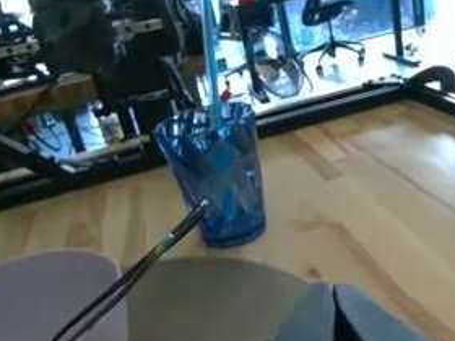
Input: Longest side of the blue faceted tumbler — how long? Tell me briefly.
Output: Around 127 mm long.
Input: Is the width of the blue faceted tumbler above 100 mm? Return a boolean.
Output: false
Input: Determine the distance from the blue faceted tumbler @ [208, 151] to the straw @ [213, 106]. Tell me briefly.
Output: They're about 54 mm apart.
